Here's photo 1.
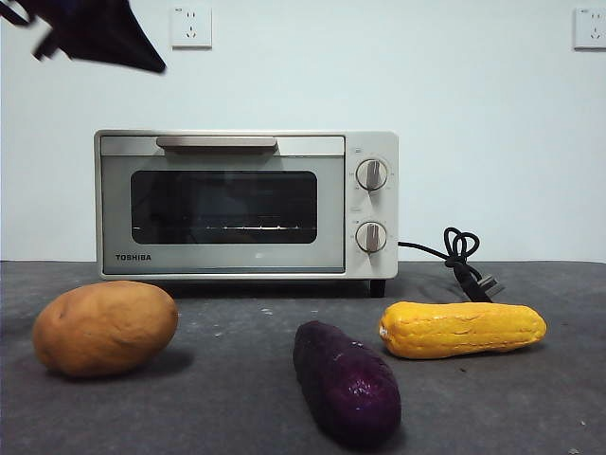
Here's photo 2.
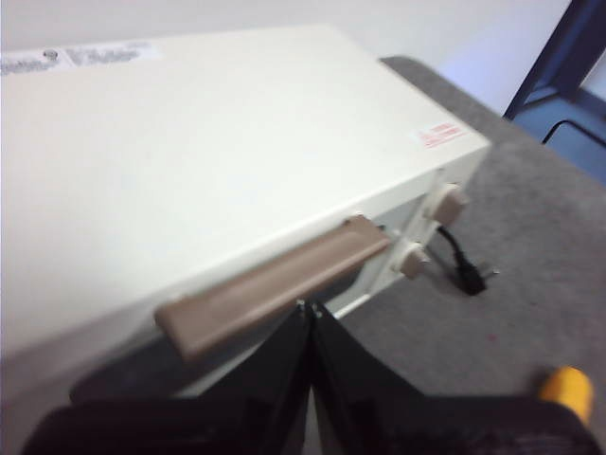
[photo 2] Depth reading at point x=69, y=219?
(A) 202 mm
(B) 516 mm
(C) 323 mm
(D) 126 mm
A
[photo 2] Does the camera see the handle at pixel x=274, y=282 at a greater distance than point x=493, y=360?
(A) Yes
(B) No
B
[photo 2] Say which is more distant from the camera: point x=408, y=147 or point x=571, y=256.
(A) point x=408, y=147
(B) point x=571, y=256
B
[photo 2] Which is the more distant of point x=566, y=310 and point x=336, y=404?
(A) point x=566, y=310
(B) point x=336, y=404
A
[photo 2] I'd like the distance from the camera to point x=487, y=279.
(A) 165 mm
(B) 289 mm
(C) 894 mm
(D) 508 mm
D
